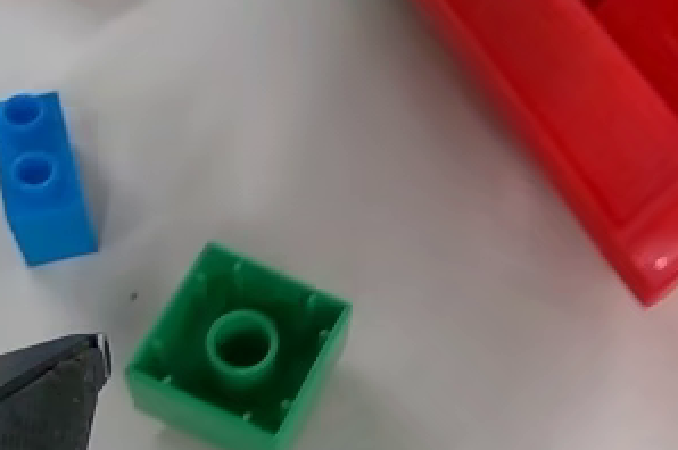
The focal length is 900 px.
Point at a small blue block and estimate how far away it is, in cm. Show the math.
Pixel: (42, 192)
Opposite edges: (15, 96), (60, 258)
Size in the image = sqrt((60 - 15)^2 + (258 - 96)^2) = 168 px
Real size ≈ 3.6 cm
Depth = focal length * real size / size in the image = 900 * 3.6 / 168 = 19.3 cm
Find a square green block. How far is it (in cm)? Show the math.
Pixel: (235, 362)
Opposite edges: (198, 434), (274, 272)
Size in the image = sqrt((274 - 198)^2 + (434 - 272)^2) = 179 px
Real size ≈ 3.4 cm
Depth = focal length * real size / size in the image = 900 * 3.4 / 179 = 17.1 cm
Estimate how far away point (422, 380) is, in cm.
18.9
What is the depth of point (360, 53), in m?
0.231
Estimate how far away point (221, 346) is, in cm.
16.9
